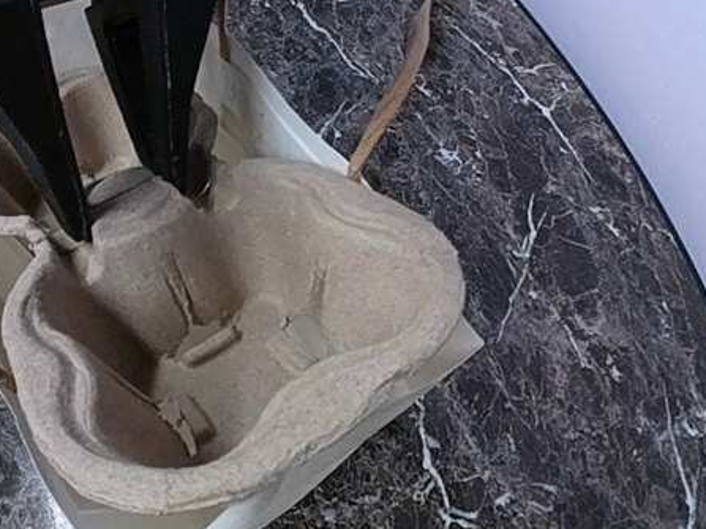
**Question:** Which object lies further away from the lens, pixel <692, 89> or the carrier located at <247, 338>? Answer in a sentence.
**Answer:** Checking pixel <692, 89> against the carrier located at <247, 338>, the farther from the camera turns out to be pixel <692, 89>.

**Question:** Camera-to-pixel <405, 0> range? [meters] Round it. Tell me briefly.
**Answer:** Looking through the camera, pixel <405, 0> is about 0.65 m away.

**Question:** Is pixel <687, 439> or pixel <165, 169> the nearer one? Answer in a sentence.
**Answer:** In this photo, of pixel <687, 439> and pixel <165, 169>, the one closer to the camera is pixel <165, 169>.

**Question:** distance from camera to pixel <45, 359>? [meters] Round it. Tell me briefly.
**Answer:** From the lens, pixel <45, 359> is about 0.10 m away.

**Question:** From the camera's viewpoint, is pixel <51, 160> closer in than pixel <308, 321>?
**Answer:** Yes.

